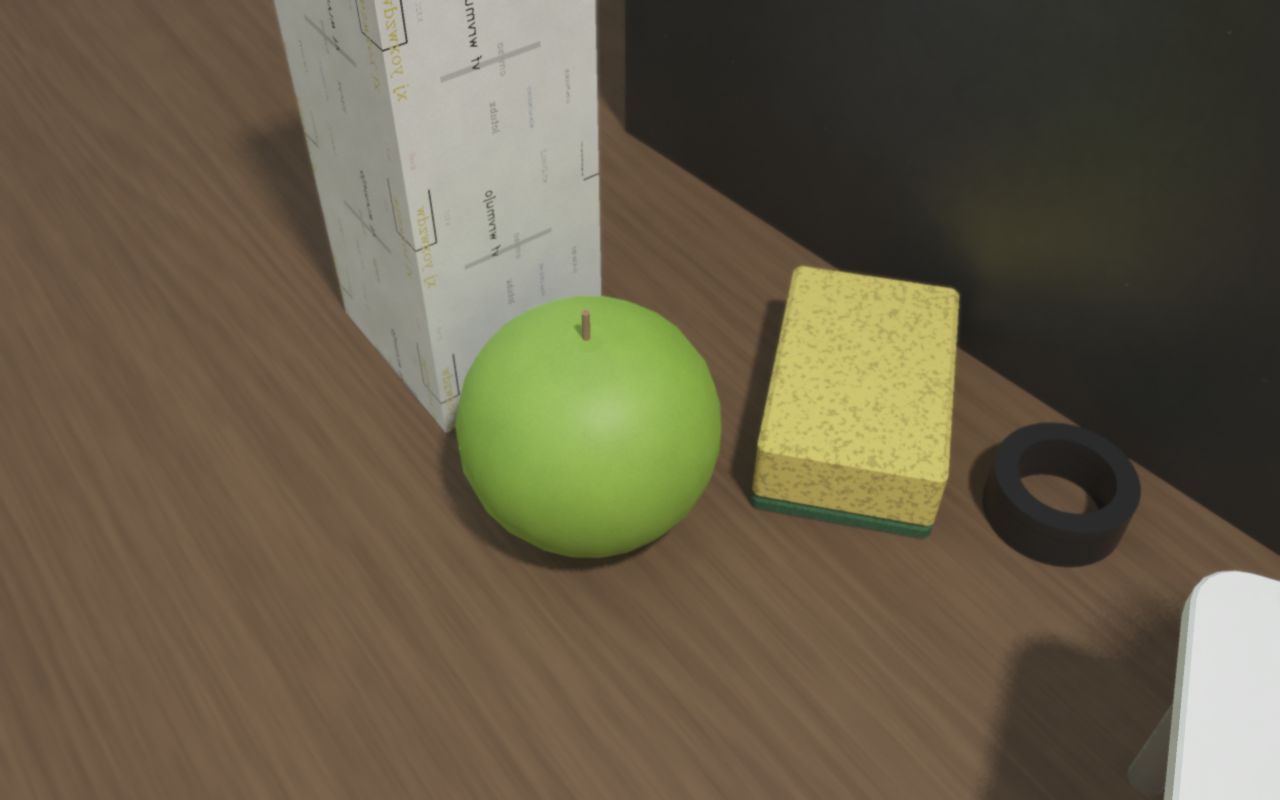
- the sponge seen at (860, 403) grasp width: 0.060 metres
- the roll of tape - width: 0.046 metres
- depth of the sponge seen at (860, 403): 0.397 metres
